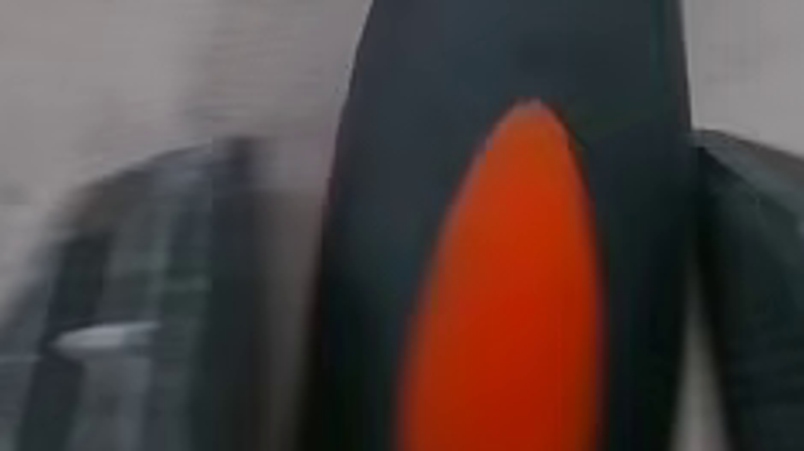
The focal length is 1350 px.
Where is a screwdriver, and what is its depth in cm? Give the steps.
Pixel: (511, 251)
Opposite edges: (366, 23), (685, 67)
Apparent size = √((685 - 366)² + (67 - 23)²) = 322 px
Physical size ≈ 2.2 cm
Distance from the camera = focal length · physical size / apparent size = 1350 · 2.2 / 322 = 9.2 cm
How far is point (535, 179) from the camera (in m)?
0.086
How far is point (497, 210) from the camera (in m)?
0.085
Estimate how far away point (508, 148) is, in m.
0.086
